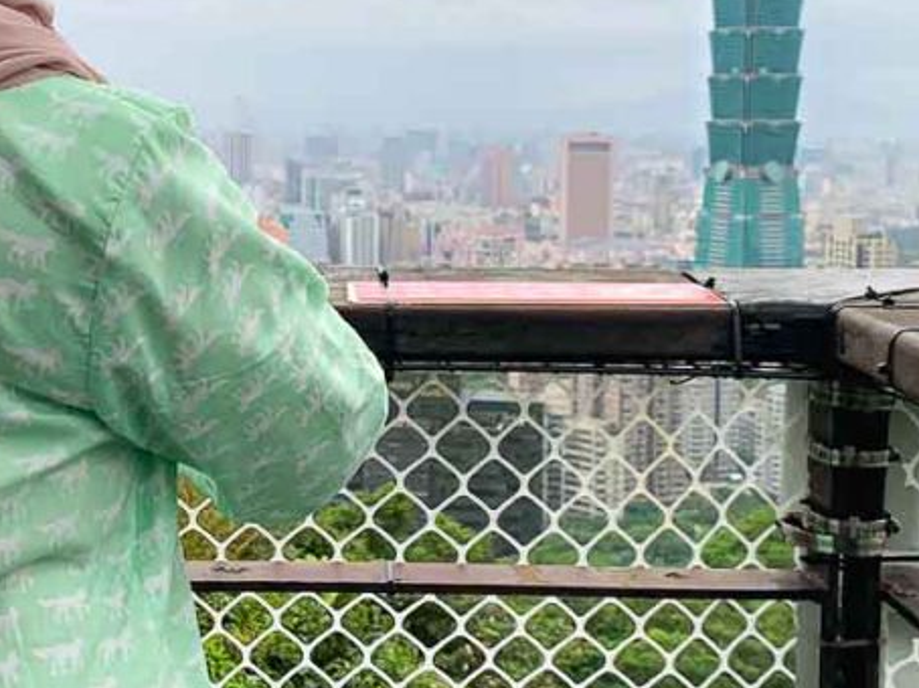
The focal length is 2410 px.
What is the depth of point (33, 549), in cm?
179.7
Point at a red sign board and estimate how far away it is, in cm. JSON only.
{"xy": [529, 296], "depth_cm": 232.0}
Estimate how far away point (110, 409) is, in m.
1.804
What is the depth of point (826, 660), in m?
2.409
